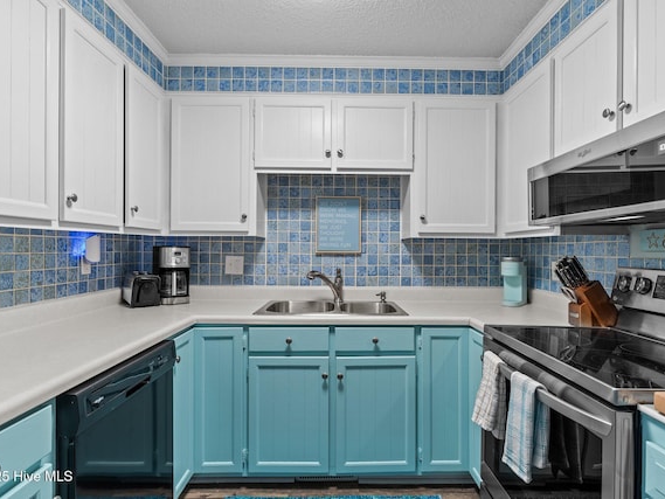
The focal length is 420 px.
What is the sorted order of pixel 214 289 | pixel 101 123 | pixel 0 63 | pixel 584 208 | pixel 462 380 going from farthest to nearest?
pixel 214 289 → pixel 462 380 → pixel 101 123 → pixel 584 208 → pixel 0 63

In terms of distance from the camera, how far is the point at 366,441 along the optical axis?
2.12 metres

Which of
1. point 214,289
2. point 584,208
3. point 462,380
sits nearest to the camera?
point 584,208

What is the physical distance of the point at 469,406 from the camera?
2084 millimetres

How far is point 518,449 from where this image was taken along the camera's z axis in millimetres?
1372

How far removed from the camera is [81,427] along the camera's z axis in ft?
3.73

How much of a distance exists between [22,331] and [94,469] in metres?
0.75

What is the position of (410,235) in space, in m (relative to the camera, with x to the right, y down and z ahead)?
(0.47, -0.08, 2.53)

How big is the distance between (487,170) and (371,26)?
1020 mm

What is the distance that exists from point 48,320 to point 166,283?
700mm

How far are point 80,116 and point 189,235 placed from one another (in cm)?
100

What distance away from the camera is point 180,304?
2493mm

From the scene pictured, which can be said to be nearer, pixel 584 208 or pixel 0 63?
pixel 0 63

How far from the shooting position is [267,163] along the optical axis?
2.45 m

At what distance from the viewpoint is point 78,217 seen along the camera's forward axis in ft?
5.23

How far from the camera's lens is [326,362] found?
2.11 m

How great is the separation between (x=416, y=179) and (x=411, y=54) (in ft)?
2.45

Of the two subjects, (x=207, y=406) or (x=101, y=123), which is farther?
(x=207, y=406)

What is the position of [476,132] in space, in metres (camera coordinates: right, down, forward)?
(0.84, -0.68, 2.45)

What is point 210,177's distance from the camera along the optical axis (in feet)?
8.10

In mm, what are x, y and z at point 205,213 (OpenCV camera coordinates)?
(-737, -210, 2475)

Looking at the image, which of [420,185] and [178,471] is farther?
[420,185]

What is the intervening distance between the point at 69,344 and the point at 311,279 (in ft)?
4.86
